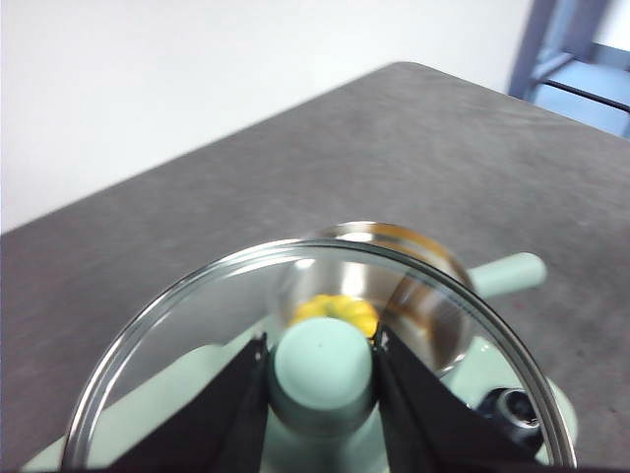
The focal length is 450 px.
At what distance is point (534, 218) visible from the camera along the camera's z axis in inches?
24.34

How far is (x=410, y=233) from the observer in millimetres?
389

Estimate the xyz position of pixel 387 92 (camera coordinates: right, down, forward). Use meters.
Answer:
(0.130, -0.289, 0.894)

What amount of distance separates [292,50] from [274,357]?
29.69 inches

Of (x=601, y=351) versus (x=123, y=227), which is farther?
(x=123, y=227)

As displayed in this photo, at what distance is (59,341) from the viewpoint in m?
0.463

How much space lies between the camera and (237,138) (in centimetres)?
75.8

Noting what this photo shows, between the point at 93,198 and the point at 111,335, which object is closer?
the point at 111,335

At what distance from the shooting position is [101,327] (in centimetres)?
47.6

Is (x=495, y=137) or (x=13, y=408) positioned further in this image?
(x=495, y=137)

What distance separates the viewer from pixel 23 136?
0.528 m

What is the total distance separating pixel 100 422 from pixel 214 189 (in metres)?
0.530

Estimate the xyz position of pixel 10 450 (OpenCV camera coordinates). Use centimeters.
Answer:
(-26.9, 18.4, 38.3)

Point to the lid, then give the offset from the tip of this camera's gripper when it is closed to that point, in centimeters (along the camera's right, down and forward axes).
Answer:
(325, 336), offset (0.0, -0.4, -0.6)

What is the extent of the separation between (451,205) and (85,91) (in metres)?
0.501

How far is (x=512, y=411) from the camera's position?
0.339 meters

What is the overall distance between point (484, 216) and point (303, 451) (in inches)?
22.16

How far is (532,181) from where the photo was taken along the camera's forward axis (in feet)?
2.223
